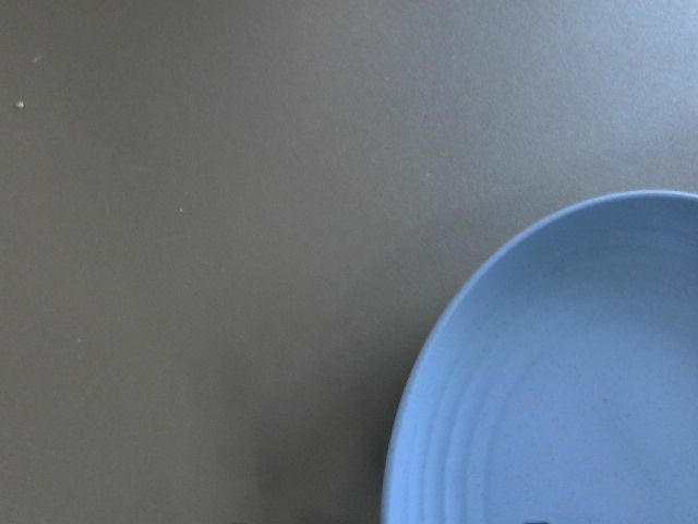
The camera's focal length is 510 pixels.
what is distance of the spot at pixel (38, 73) to the camera 17.9cm.
What's the camera depth reading for the spot at pixel (614, 421)? 19.5cm.
Range to the spot at pixel (84, 66)? 18.3cm.
Estimate the distance from the camera to the spot at pixel (582, 443). 19.1cm.
Estimate the distance from the camera to the spot at pixel (230, 335). 17.6cm.
depth check: the spot at pixel (550, 22) vs the spot at pixel (576, 314), which is farther The spot at pixel (550, 22).
